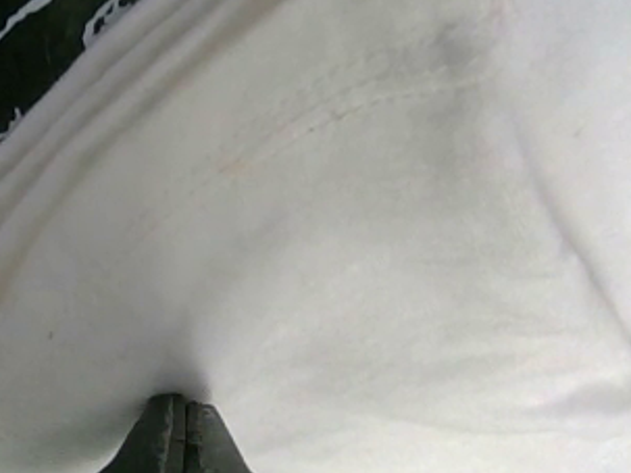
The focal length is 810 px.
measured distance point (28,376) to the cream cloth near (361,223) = 55 mm
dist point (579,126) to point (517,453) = 92 mm
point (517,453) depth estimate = 198 mm
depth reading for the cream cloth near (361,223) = 127 mm
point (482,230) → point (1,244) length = 77 mm
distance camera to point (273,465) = 167 mm
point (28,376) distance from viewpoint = 115 mm
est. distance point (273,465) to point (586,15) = 101 mm
